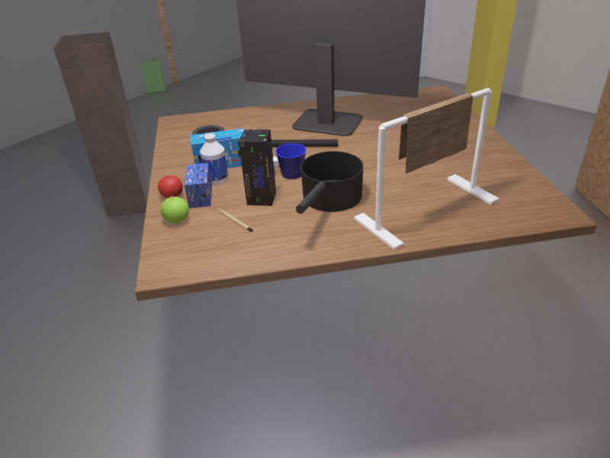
In camera coordinates, the cup at (290, 163) has a depth of 152 centimeters.
In this photo, of the box at (258, 166) and the monitor at (333, 51), the one closer to the camera is the box.
The straight-line distance between the pot at (331, 191) and the cup at (290, 163) is 20 centimeters.
Seen from the camera, the pot at (331, 191) lies at a depth of 138 centimeters.
